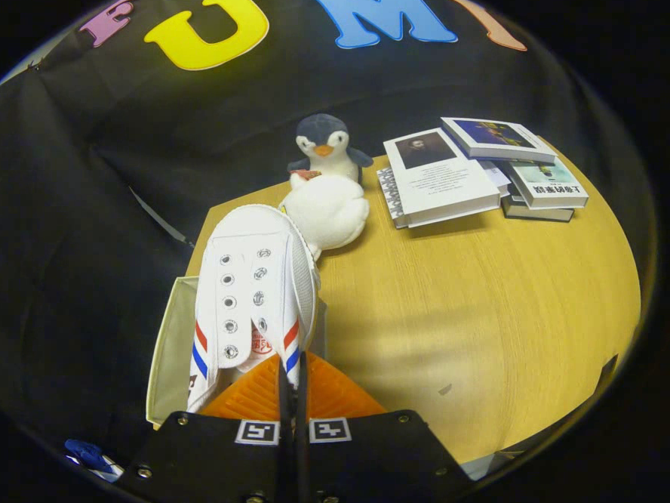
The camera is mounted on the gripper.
is the cream fabric storage box @ column 170, row 354 nearer to camera compared to the point at column 256, row 442
Answer: nope
If I drew a straight line from the cream fabric storage box @ column 170, row 354 to the point at column 235, row 220, how long would it be in cm? Roughly is fine. Write numbers in words.
Answer: twenty-five centimetres
Which of these two is further from the camera: the point at column 244, row 190, the point at column 251, row 402?
Answer: the point at column 244, row 190
From where this photo was taken, how far away is the point at column 235, row 220 in cm? Roughly is fine. Write numbers in words.
Answer: sixteen centimetres
Measure the straight-line distance from the point at column 447, row 327 to the point at column 443, row 269. (Unit: cm) Roughly is fine. Write numbers in words.
Answer: eleven centimetres
